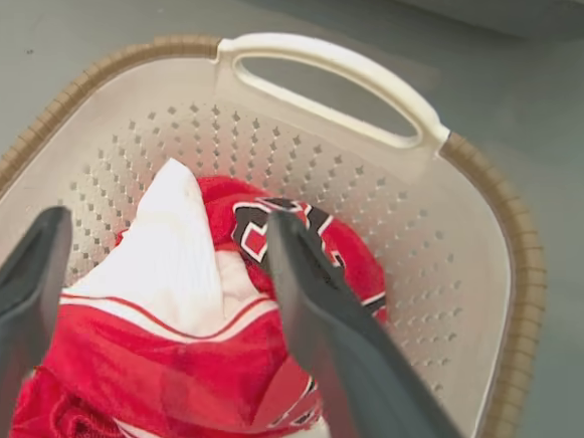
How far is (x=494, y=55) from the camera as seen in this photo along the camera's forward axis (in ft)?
1.516

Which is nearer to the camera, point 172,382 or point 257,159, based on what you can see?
point 172,382

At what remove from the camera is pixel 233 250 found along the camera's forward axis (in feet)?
1.027

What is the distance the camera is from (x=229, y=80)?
0.264m

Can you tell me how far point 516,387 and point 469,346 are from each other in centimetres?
4.8

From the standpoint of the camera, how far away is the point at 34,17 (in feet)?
1.401

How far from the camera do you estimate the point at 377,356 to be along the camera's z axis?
0.075 m

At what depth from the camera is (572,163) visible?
43.9 cm

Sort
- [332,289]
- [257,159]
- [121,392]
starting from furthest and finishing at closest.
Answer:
[257,159] > [121,392] > [332,289]

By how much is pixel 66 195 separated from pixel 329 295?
20.1 cm

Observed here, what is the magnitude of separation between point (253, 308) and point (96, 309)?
9.1 cm

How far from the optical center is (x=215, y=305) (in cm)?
28.7

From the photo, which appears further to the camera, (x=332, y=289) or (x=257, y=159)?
(x=257, y=159)

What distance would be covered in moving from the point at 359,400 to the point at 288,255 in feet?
0.101

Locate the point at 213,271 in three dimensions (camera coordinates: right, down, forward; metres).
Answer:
(-0.046, 0.032, 0.294)

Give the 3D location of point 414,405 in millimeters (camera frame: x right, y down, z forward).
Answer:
(15, 24, 69)

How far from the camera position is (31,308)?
0.241ft
